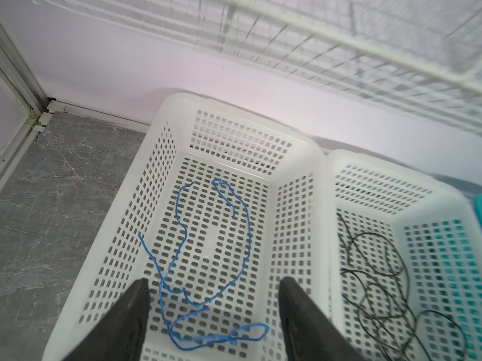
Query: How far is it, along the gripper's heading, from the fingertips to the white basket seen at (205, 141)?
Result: roughly 0.296 m
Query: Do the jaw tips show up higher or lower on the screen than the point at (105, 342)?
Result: higher
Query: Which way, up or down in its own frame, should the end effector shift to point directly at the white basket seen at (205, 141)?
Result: down
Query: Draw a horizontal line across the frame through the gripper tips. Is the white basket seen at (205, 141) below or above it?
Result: above
